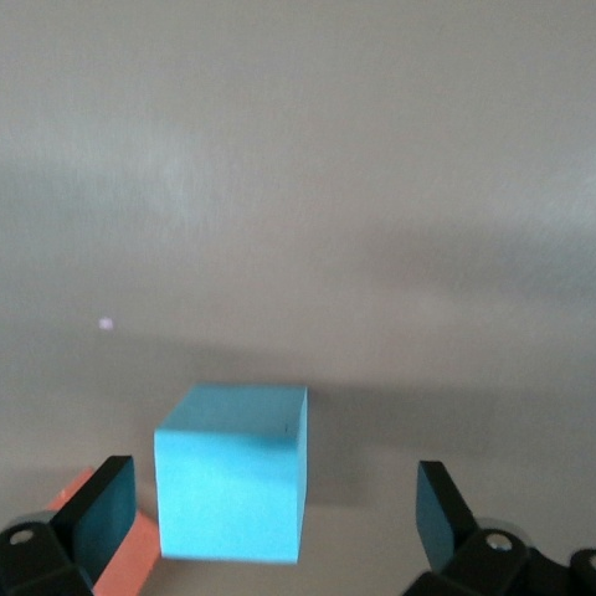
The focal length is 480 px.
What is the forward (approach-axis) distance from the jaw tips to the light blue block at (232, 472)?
3.9 centimeters.
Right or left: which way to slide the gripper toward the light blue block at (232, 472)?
I'd say left.
